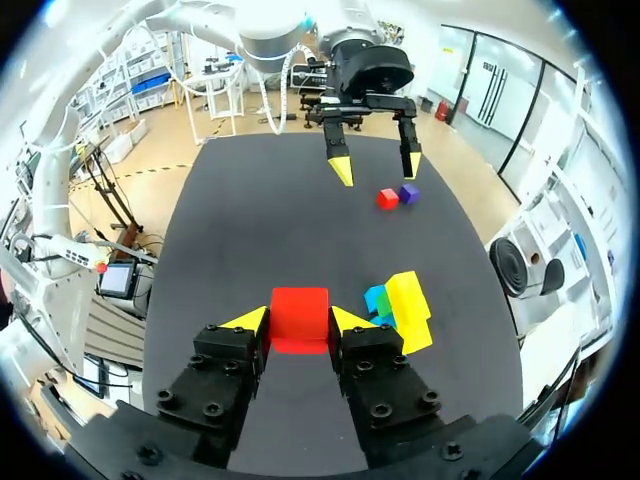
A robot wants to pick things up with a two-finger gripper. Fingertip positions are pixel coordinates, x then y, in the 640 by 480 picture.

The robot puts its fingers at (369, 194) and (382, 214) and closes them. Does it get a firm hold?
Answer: No

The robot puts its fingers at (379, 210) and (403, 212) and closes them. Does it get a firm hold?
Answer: No

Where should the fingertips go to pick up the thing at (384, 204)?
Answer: [[373, 194], [399, 207]]

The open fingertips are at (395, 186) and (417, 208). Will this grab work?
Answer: Yes

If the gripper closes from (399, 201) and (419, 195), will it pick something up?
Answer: Yes

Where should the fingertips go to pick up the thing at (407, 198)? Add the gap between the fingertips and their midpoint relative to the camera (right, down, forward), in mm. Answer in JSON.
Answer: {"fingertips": [[395, 189], [420, 203]], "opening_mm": 64, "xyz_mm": [225, -82, 428]}

